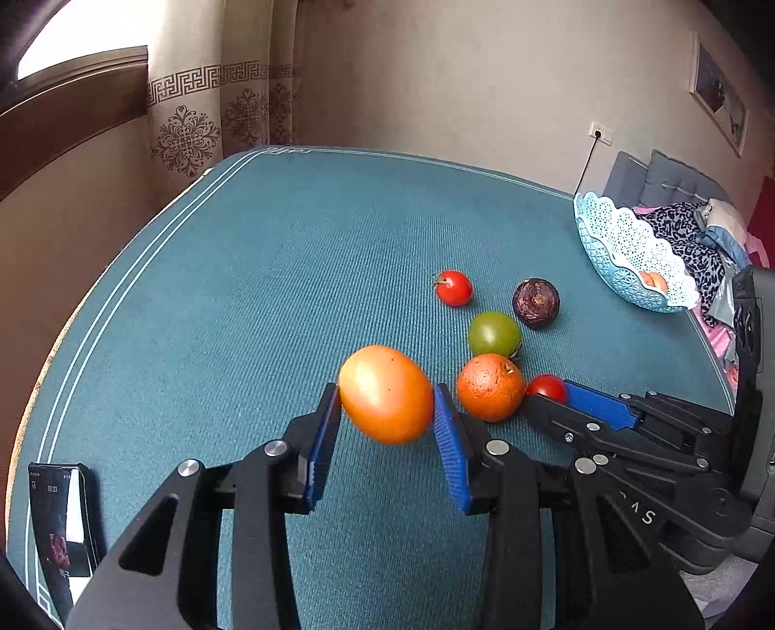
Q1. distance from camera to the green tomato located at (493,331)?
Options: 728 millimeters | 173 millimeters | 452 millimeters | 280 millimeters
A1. 173 millimeters

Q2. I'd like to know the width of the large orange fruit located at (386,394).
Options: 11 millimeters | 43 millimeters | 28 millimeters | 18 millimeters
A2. 43 millimeters

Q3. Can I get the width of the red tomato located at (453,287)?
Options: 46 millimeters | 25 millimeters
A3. 25 millimeters

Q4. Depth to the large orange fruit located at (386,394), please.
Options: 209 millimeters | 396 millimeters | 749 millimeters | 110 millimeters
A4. 110 millimeters

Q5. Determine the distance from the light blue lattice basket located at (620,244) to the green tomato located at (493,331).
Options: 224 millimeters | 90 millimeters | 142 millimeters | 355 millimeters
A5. 355 millimeters

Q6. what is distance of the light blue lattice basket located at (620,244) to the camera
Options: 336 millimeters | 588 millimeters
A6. 336 millimeters

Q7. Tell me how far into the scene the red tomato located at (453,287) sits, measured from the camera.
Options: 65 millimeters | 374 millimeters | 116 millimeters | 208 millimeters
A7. 208 millimeters

